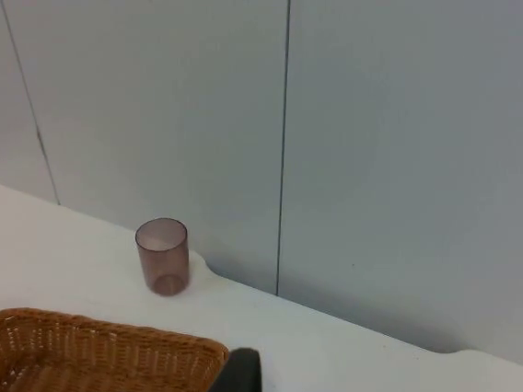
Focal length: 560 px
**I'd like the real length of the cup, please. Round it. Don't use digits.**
four inches

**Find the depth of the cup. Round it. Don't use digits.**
thirty inches

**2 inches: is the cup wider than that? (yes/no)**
yes

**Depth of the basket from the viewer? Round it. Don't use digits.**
twenty-seven inches

